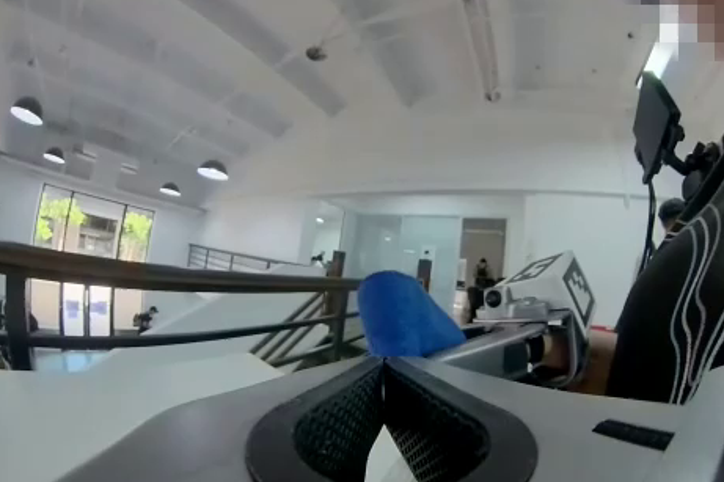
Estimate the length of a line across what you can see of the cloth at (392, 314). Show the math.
Actual span ≈ 6.1 cm
Edges: (360, 314), (445, 314)
Apparent span = 445 − 360 = 85 px
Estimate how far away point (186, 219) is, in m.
5.386
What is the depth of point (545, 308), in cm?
17.0
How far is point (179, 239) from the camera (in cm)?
528.7
